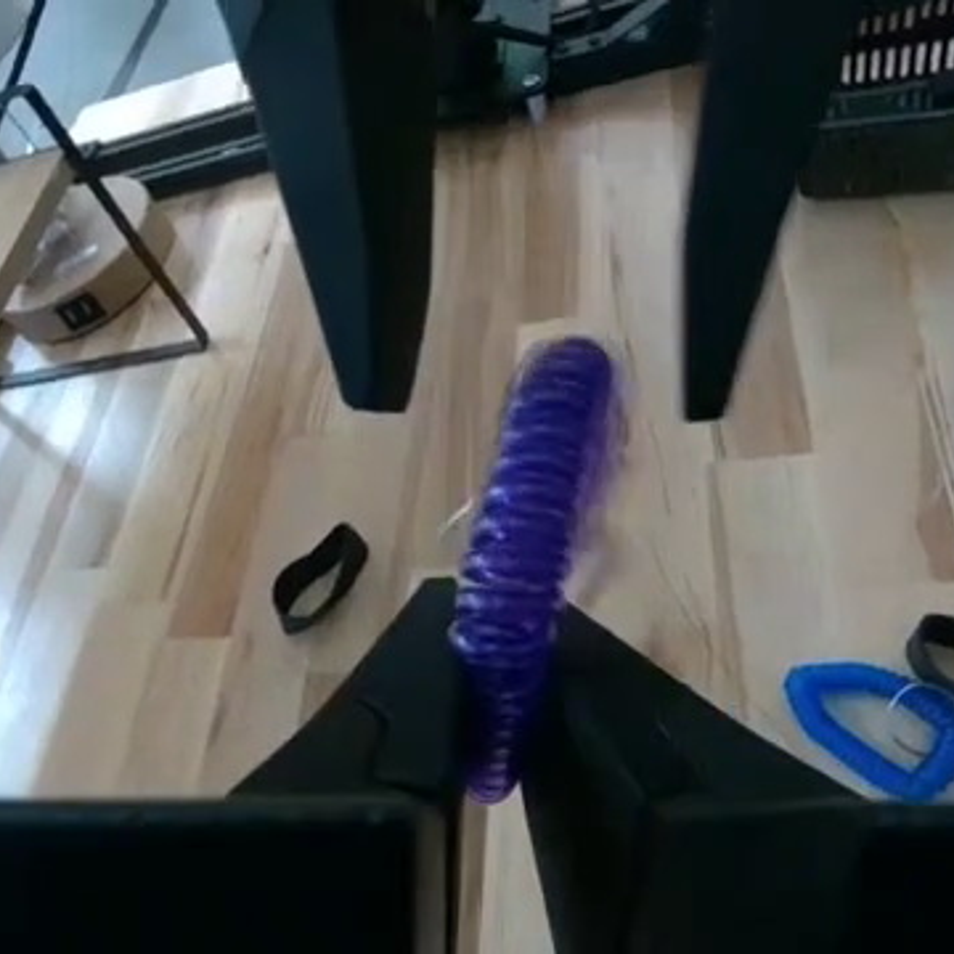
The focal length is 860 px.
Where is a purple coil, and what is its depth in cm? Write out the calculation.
Location: (563, 406)
Edges: (477, 728), (585, 340)
Span in pixels = √((585 − 477)² + (728 − 340)²) = 403 px
Physical span ≈ 4.2 cm
Depth = focal length × physical span ÷ span in pixels = 860 × 4.2 ÷ 403 = 9.0 cm
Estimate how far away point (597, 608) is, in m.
0.355
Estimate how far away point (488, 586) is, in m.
0.084
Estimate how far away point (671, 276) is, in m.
0.444
